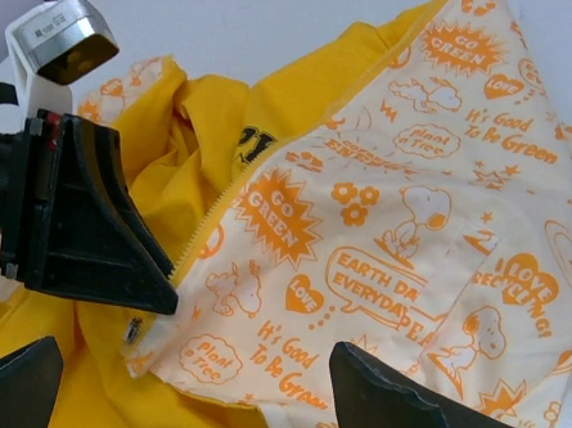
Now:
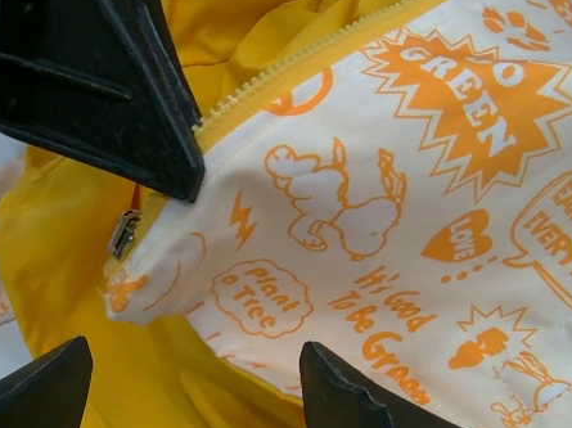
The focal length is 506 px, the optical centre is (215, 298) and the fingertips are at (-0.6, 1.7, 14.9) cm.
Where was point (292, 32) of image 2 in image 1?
[161, 184]
